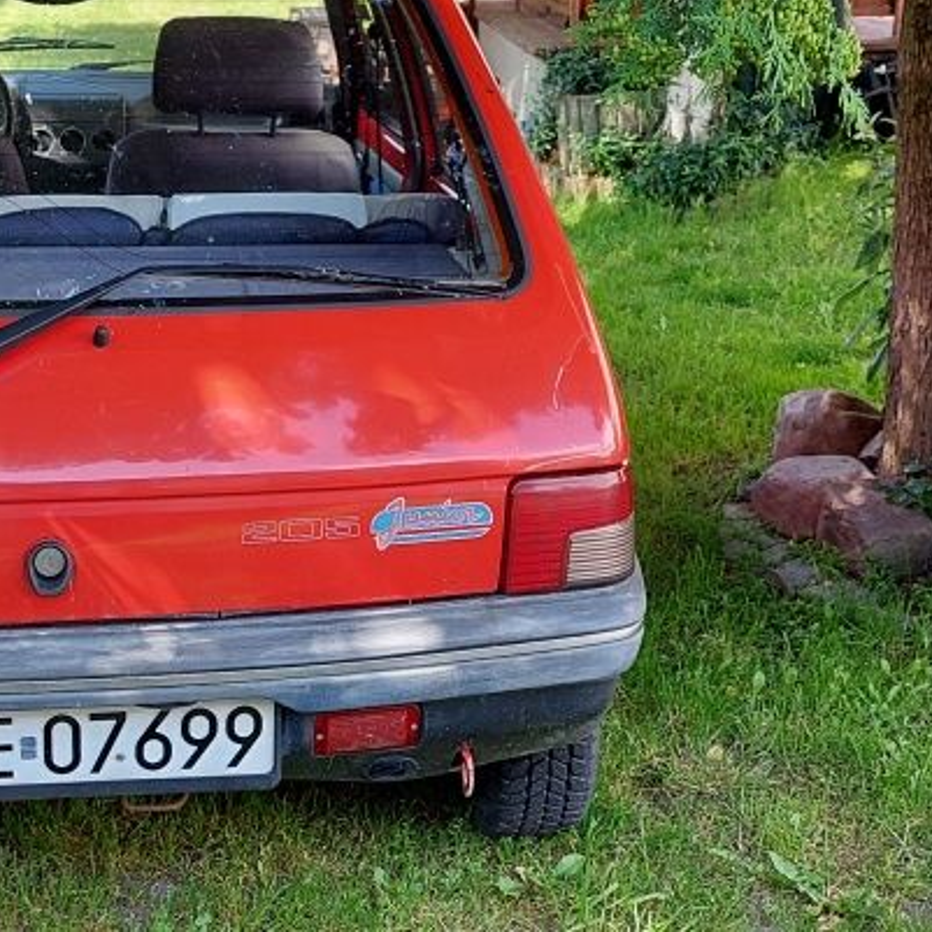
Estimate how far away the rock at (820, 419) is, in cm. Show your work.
Opposite edges: (773, 424), (883, 422)
True size ≈ 28.6 cm
Apparent size = sqrt((883 - 773)^2 + (424 - 422)^2) = 110 px
Focal length ≈ 1720 px
Distance from the camera = focal length * true size / apparent size = 1720 * 28.6 / 110 = 447.2 cm
